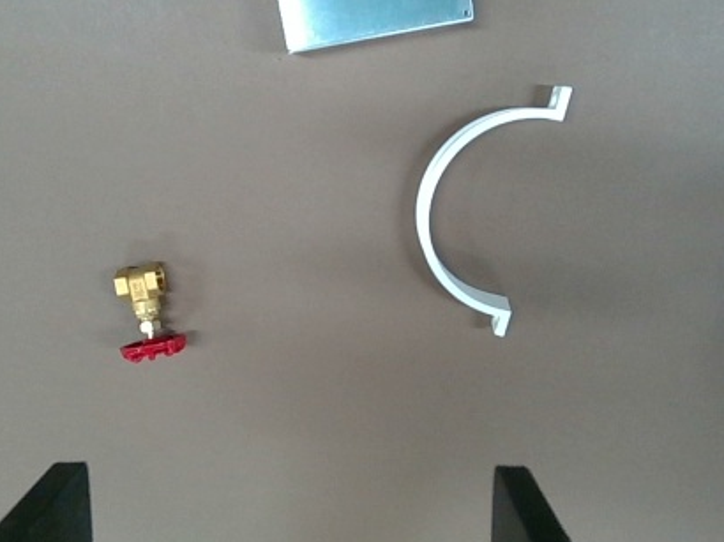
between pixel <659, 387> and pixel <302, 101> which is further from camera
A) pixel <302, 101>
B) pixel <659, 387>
B) pixel <659, 387>
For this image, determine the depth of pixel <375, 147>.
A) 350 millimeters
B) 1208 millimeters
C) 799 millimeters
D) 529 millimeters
D) 529 millimeters
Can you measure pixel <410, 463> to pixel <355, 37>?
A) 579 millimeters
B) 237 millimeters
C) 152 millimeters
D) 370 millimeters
D) 370 millimeters
